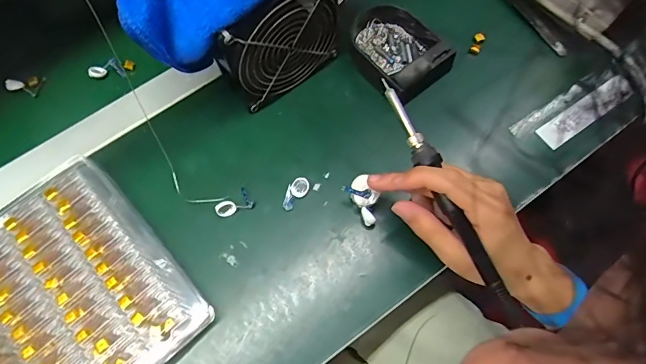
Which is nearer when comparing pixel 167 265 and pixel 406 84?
pixel 167 265

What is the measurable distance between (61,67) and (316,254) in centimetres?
45.6

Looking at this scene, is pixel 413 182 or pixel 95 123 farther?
pixel 95 123

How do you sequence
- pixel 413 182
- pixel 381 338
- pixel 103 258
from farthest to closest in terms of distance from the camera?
pixel 381 338, pixel 103 258, pixel 413 182

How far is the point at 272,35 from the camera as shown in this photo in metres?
0.361

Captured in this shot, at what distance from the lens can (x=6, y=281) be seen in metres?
0.352

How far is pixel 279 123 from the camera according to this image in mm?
431

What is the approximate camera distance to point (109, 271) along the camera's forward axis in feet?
1.159

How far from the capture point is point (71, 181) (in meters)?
0.386

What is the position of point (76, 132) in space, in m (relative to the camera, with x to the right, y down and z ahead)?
(-0.250, -0.050, 0.427)

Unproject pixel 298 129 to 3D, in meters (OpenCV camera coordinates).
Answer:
(-0.025, -0.053, 0.429)

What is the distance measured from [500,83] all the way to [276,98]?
28.1 centimetres

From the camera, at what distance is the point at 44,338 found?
337 millimetres

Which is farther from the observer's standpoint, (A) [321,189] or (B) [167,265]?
(A) [321,189]

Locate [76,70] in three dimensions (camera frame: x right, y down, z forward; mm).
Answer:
(-341, -154, 582)

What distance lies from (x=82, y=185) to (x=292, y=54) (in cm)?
22.7

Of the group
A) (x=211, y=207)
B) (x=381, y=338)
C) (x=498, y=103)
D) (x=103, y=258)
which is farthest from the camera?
(x=498, y=103)

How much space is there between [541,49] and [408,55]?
153mm

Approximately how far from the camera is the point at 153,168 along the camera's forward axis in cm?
40.6

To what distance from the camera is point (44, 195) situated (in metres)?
0.375

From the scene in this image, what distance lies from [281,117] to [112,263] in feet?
0.675

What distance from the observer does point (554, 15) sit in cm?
44.9

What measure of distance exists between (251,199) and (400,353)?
254 mm
